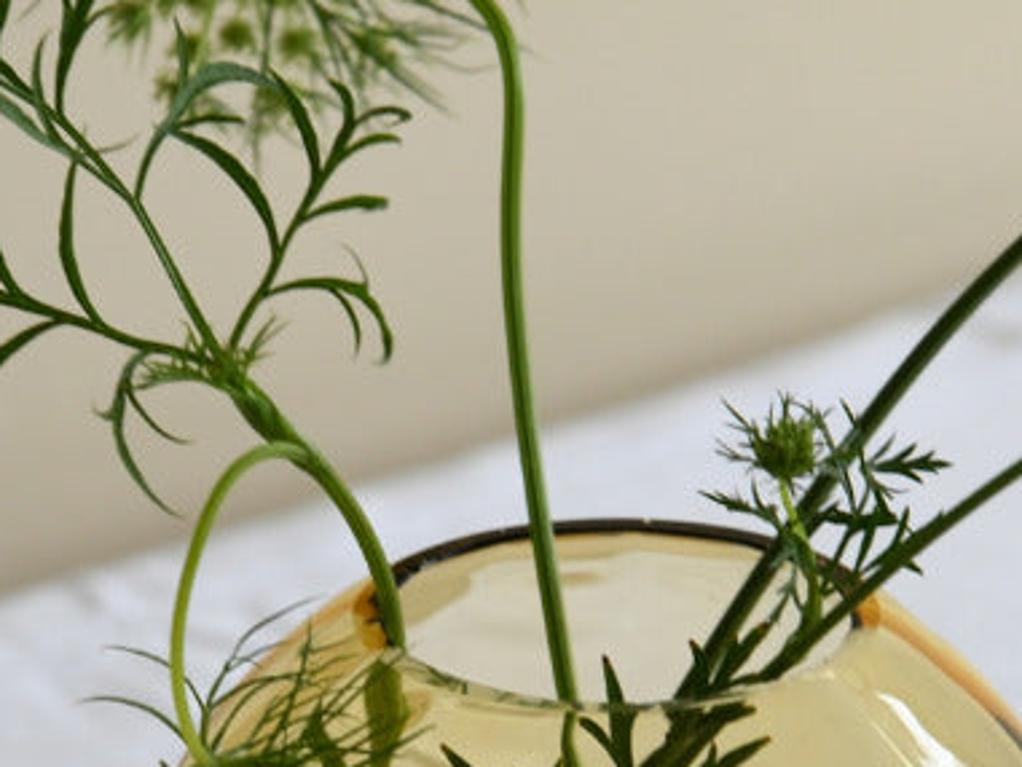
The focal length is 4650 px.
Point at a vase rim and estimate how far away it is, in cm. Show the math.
Pixel: (564, 537)
Opposite edges: (368, 612), (865, 607)
Span in pixels = √((865 − 368)² + (612 − 607)²) = 497 px
True span ≈ 8.3 cm
Depth = focal length × true span / span in pixels = 4650 × 8.3 / 497 = 77.7 cm
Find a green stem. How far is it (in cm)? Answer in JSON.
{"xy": [564, 658], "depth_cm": 72.0}
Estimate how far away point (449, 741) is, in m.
0.707
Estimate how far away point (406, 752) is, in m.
0.709
